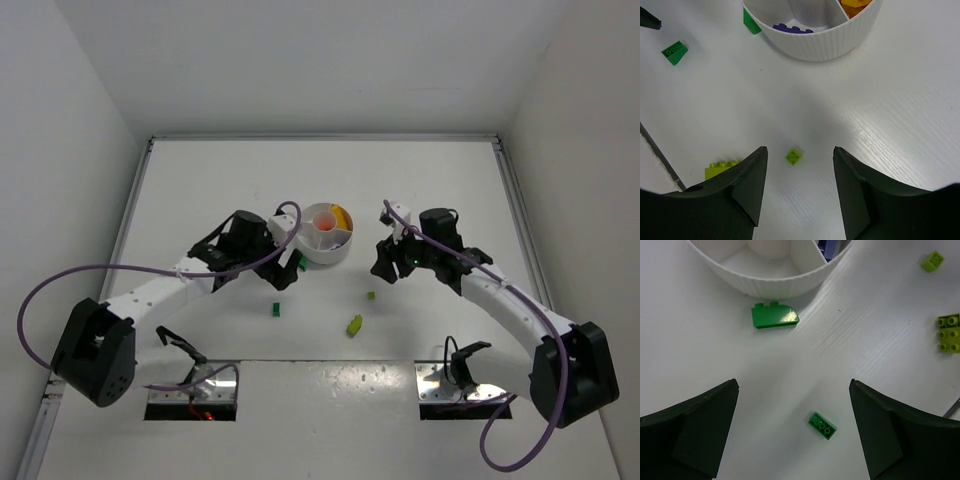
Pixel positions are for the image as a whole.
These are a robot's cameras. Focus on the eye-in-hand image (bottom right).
- Test item: indicate whether the small green brick at (821, 425) is located left or right of the gripper.
= right
- Horizontally speaking, is the rounded brick at (774, 316) right of the tool tip? Yes or no?
= no
- how far sideways is the white dish at (775, 287) from the tool tip
Use inches. Just the number. Count right as positive.
= -0.6
- Report the distance the rounded brick at (774, 316) lies ahead of the fingertips along the gripper's heading. Use inches. Just the number.
= 3.2
- How far ahead along the tool axis is the white dish at (775, 287) from the TCP, in inches? Just the number.
= 2.6
